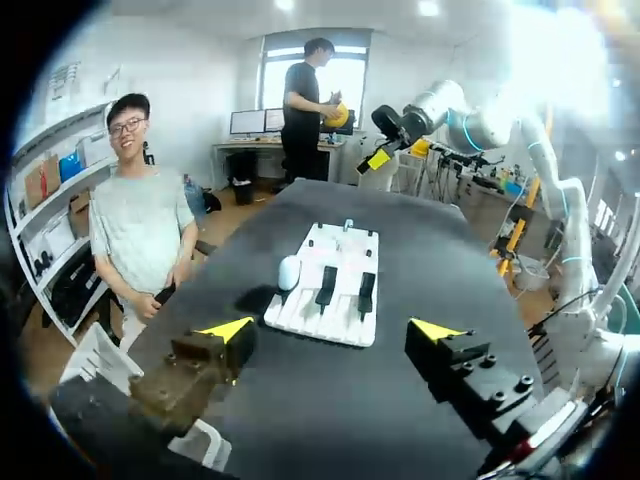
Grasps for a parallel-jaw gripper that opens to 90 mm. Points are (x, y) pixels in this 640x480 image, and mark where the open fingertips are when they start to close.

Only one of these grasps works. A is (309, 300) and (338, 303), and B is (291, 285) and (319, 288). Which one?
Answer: A

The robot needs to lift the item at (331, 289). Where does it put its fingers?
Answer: [[313, 292], [339, 297]]

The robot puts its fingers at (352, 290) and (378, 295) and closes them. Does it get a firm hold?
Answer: Yes

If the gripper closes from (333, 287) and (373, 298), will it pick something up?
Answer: No

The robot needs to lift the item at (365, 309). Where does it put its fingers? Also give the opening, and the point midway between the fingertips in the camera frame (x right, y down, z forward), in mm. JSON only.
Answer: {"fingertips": [[350, 299], [377, 303]], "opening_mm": 42, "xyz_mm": [53, 86, 309]}

